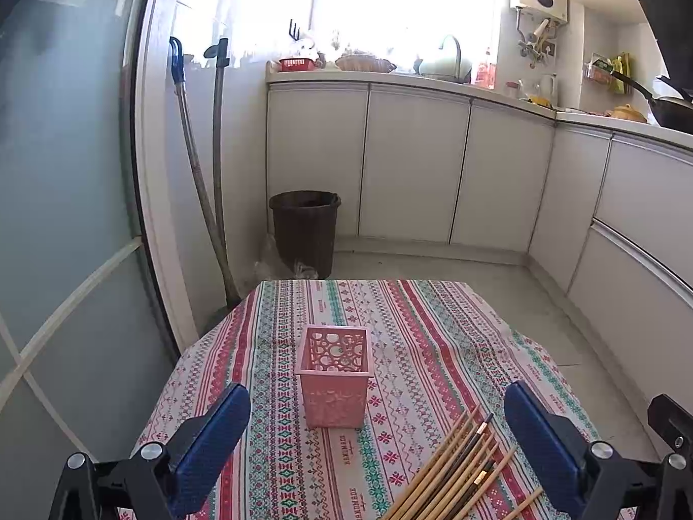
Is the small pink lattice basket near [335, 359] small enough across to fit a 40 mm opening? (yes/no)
No
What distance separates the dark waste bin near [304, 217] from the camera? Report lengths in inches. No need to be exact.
38 in
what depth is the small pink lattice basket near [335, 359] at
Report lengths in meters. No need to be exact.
0.36 m
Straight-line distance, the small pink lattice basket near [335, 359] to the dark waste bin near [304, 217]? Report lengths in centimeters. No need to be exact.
73 cm
